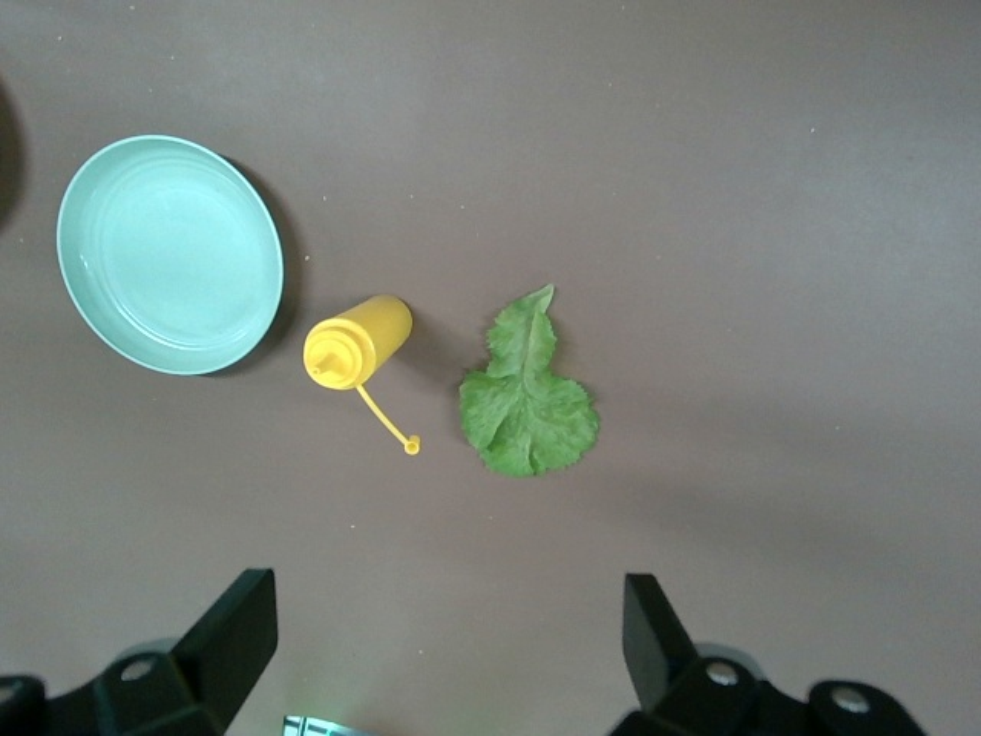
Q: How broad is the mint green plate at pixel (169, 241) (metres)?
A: 0.198 m.
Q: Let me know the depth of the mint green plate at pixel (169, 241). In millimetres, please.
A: 512 mm.
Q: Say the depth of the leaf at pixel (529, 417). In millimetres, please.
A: 518 mm.
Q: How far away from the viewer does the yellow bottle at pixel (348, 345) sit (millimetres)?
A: 372 mm.
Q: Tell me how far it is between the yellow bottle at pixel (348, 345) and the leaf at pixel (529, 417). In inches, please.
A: 7.8 in.
